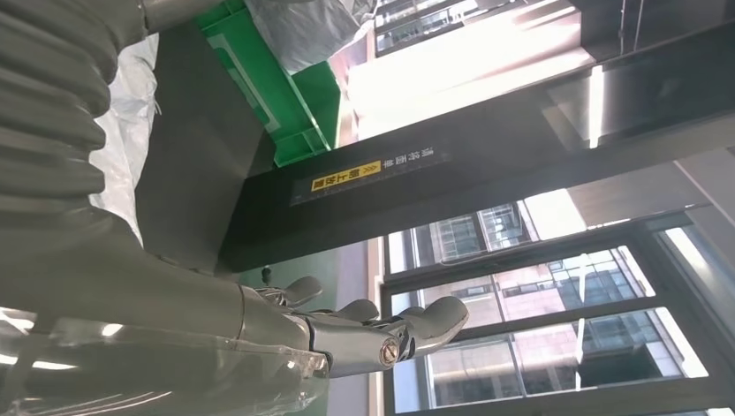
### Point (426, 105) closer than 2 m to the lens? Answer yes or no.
no

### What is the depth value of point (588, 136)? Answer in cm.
38.0 cm

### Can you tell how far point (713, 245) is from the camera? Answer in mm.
2507 mm

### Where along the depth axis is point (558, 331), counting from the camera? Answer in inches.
108.0 in

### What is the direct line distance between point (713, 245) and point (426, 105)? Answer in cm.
268.5 cm

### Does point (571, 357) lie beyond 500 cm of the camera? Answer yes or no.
no

